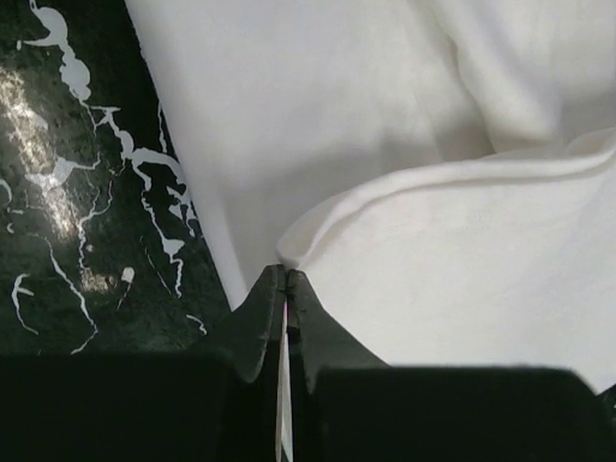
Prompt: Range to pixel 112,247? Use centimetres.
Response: 17.6 cm

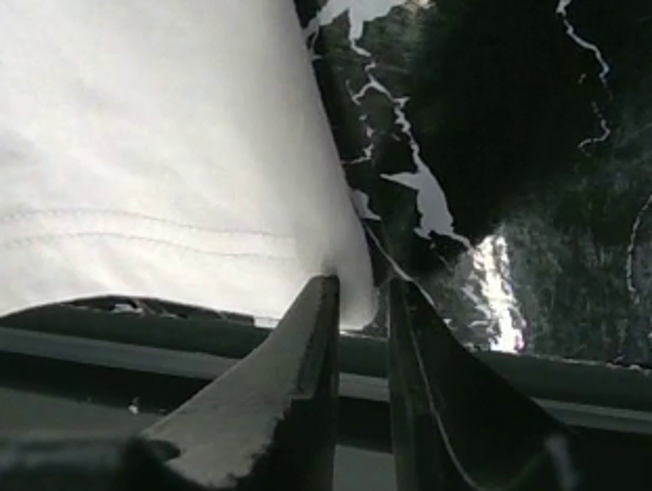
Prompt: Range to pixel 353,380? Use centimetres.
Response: 19.3 cm

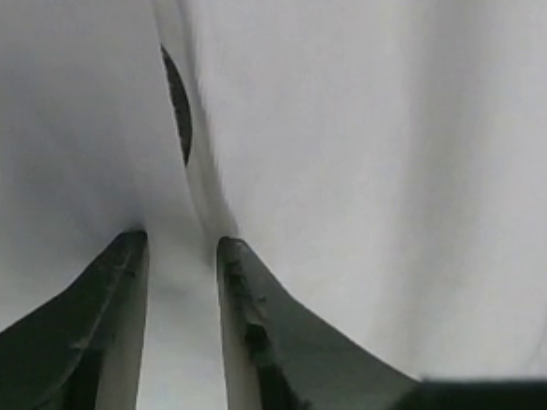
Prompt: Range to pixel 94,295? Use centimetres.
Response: 10.6 cm

